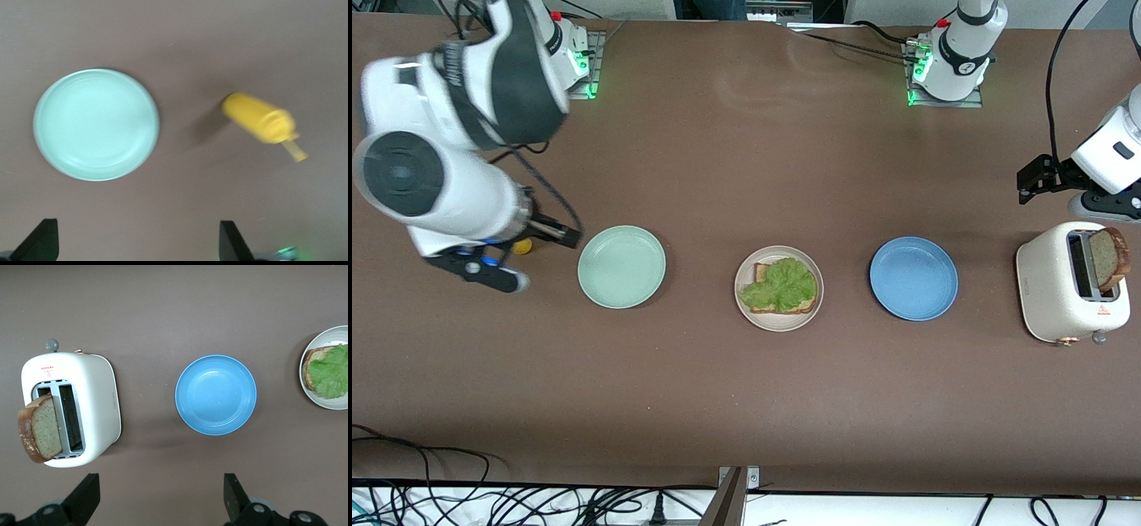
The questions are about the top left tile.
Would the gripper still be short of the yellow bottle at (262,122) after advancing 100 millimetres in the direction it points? Yes.
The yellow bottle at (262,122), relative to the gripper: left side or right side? Right.
